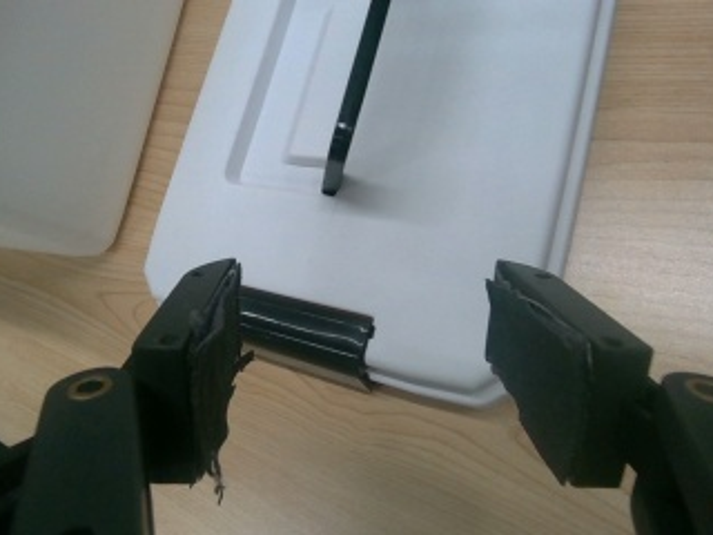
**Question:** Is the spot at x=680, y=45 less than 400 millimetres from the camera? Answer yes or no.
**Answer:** Yes

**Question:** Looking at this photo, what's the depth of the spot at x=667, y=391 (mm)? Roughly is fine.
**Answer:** 68 millimetres

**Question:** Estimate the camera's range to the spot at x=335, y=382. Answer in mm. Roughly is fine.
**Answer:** 211 millimetres

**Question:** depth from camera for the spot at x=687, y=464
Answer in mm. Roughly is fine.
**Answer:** 59 millimetres

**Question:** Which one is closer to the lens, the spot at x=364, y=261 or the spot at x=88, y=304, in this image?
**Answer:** The spot at x=364, y=261

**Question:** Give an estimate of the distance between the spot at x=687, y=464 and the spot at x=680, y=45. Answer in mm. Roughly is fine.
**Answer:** 195 millimetres

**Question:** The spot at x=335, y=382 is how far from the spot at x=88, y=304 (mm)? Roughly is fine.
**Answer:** 162 millimetres

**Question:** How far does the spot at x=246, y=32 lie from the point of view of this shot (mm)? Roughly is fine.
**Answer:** 241 millimetres

